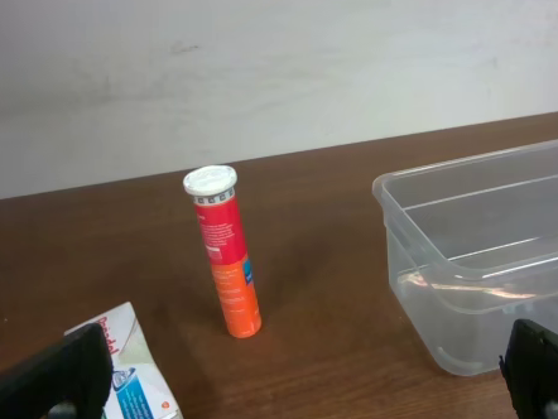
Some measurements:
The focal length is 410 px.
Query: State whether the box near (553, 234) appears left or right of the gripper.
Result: right
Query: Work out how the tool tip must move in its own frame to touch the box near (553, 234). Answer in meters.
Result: 0.23 to the right; 0.13 down; 0.27 forward
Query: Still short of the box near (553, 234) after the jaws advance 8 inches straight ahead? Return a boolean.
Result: true
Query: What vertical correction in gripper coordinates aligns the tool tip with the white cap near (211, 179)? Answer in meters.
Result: 0.03 down
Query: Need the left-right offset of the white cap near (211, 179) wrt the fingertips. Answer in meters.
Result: 0.06 to the left
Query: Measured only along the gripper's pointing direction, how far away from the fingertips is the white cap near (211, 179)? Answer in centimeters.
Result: 17
